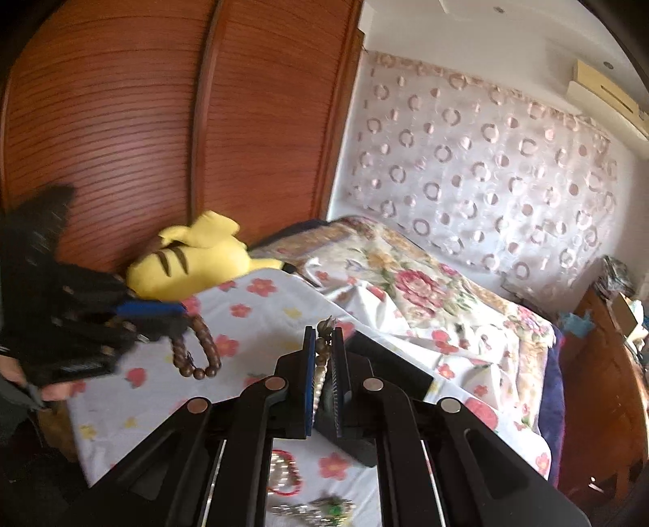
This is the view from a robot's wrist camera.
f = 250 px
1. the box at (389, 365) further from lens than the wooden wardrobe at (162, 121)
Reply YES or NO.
NO
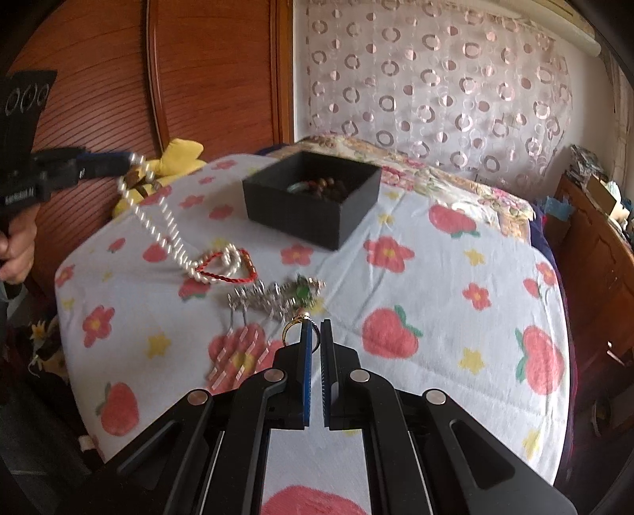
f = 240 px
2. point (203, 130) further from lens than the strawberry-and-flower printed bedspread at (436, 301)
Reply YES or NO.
YES
